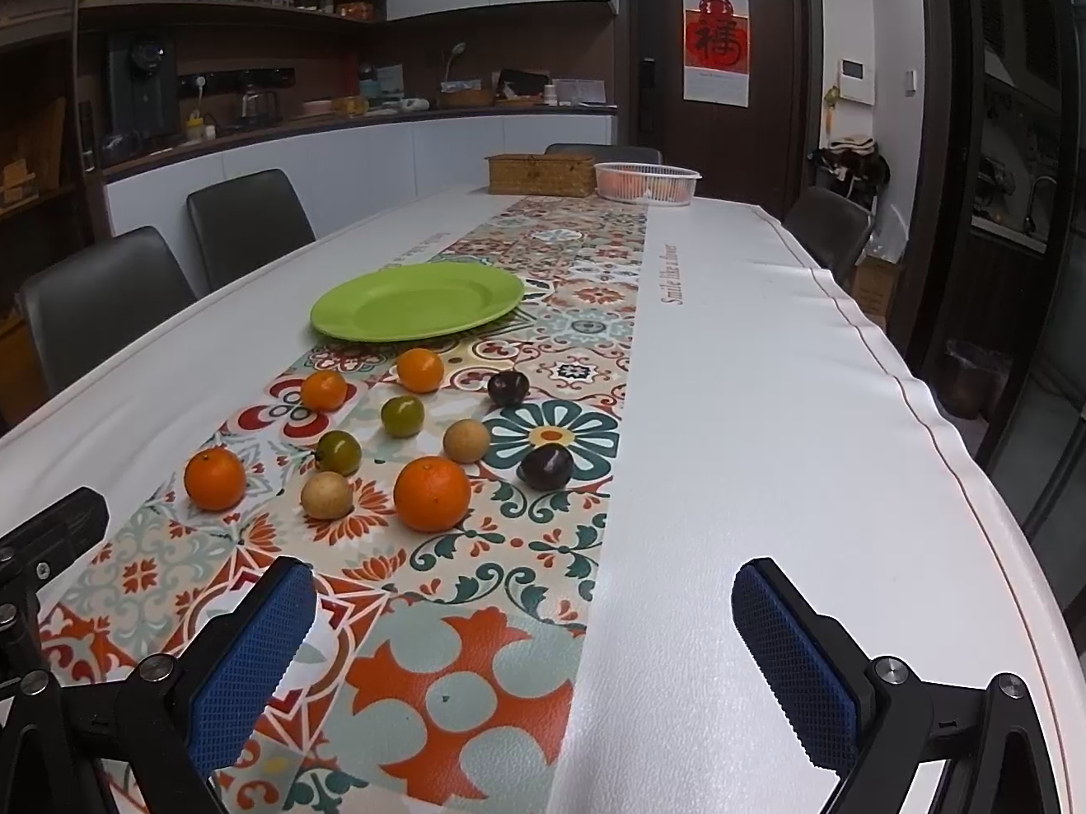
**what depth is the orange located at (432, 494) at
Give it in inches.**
It's roughly 9.5 inches from the lens.

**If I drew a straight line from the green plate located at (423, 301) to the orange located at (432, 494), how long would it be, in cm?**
I get 33.3 centimetres.

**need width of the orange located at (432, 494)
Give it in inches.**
I'd estimate 1.5 inches.

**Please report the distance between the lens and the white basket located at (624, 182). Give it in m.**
I'd say 1.063 metres.

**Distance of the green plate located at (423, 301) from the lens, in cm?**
That's 52.9 centimetres.

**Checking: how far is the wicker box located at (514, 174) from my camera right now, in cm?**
Close to 115.5 centimetres.

